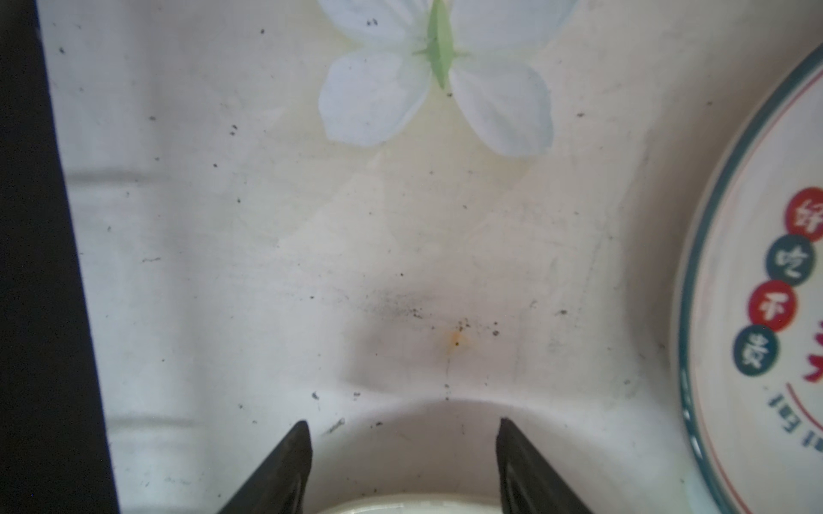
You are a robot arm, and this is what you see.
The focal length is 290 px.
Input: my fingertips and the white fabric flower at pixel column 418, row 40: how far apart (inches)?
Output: Close to 5.2 in.
